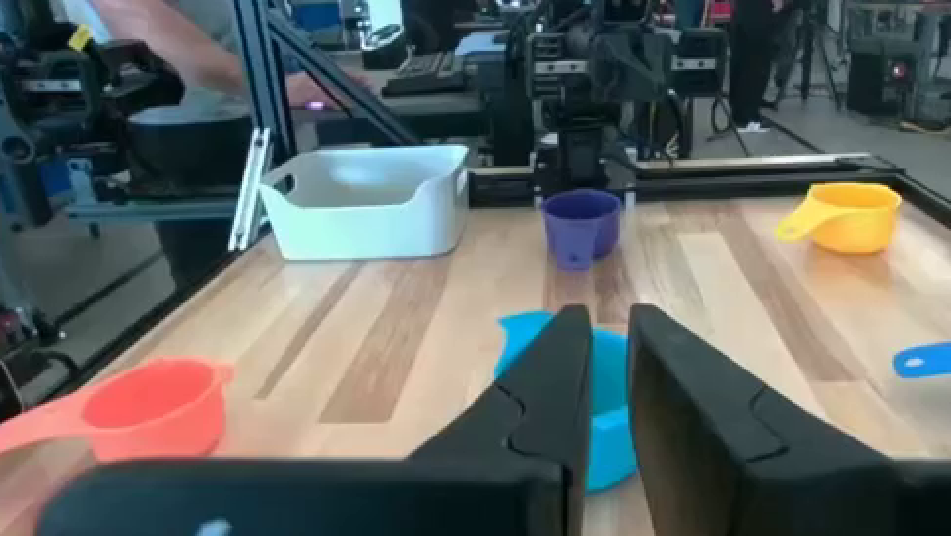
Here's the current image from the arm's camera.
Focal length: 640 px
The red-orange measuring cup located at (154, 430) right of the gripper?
no
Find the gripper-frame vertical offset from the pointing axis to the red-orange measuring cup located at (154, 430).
It's 16.6 cm down.
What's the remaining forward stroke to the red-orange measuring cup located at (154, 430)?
18.2 cm from the fingertips.
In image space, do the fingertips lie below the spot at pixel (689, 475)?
No.
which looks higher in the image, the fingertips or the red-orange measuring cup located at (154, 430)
The fingertips are higher in the image.
